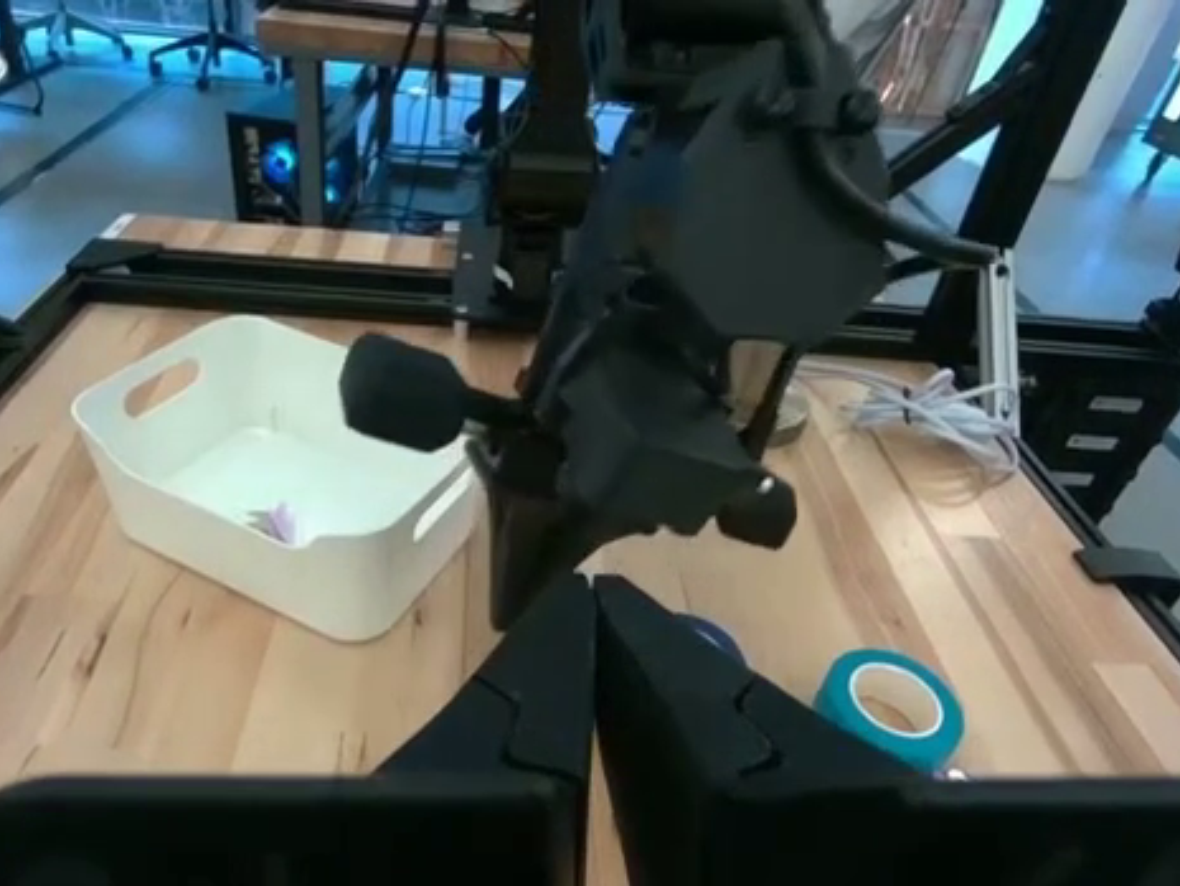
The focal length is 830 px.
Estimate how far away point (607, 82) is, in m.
0.258
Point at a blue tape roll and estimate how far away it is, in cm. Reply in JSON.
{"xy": [876, 674], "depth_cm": 39.9}
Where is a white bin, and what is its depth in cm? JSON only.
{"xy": [239, 448], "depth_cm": 52.6}
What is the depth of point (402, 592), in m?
0.417
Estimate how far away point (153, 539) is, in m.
0.441
